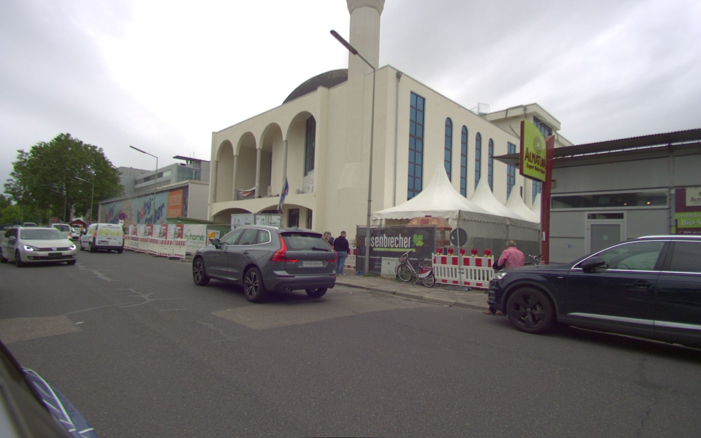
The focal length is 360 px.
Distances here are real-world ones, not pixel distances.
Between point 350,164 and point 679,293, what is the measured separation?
19.5 meters

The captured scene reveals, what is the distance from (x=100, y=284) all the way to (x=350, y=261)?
6646 mm

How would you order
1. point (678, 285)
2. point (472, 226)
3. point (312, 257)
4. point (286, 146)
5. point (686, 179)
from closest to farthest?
point (678, 285), point (312, 257), point (686, 179), point (472, 226), point (286, 146)

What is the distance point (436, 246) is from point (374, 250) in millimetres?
2609

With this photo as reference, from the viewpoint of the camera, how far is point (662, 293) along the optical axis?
196 inches

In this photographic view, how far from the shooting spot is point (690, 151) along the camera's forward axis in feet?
38.7

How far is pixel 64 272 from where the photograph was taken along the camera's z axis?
11717 mm

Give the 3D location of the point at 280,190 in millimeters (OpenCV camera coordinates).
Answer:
(-5680, -2309, 31970)

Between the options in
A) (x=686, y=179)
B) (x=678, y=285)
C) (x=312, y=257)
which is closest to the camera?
(x=678, y=285)

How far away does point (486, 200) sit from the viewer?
22144 millimetres

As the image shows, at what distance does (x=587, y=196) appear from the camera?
1373 centimetres

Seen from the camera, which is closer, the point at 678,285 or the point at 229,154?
the point at 678,285

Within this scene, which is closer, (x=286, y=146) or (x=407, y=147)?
(x=407, y=147)

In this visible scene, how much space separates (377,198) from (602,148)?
1158 centimetres

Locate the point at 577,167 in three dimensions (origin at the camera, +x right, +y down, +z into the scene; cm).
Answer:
(894, -189, 1404)

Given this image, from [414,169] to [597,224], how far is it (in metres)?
12.1

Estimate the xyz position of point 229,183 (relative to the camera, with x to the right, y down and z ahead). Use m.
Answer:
(-12.45, -3.57, 39.24)

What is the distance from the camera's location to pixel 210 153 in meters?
38.1

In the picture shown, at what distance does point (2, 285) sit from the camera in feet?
30.3

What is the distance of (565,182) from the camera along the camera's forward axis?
14.3 meters

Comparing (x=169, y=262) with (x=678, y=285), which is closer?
(x=678, y=285)

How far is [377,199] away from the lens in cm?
2204

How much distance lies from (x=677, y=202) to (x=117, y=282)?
17.2 m
